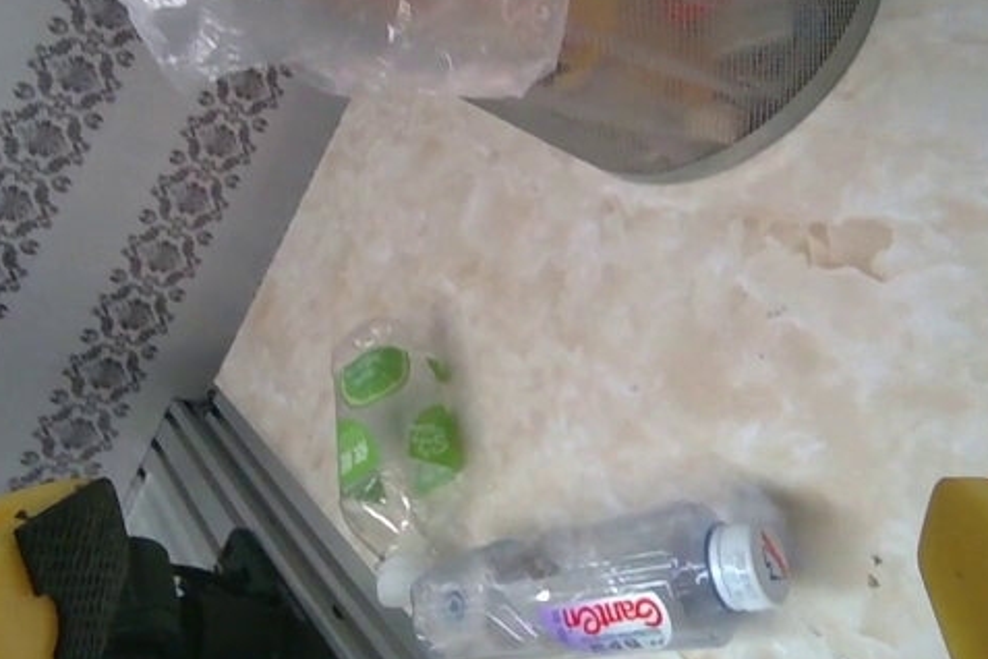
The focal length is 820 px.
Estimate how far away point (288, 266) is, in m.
0.720
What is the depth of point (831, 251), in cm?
36.7
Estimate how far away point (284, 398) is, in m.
0.642
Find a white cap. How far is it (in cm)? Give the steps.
Position in the image: (746, 554)
Edges: (747, 525), (747, 610)
Span in pixels = 610 - 525 = 85 px
Actual span: about 3.0 cm
Depth = focal length * actual span / span in pixels = 820 * 3.0 / 85 = 28.9 cm
